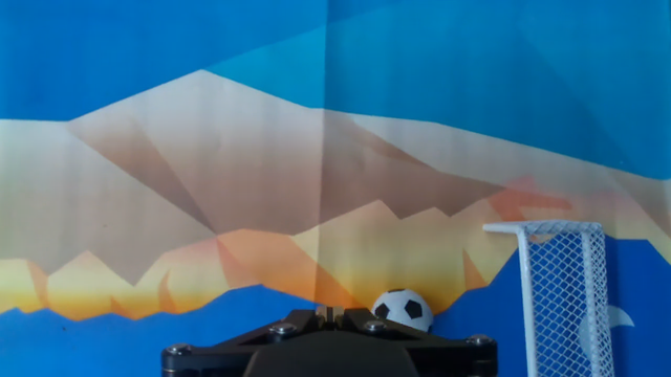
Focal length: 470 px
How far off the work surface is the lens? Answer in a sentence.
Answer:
It's 27.9 cm up.
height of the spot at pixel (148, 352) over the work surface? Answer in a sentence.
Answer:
It's 0.0 cm up.
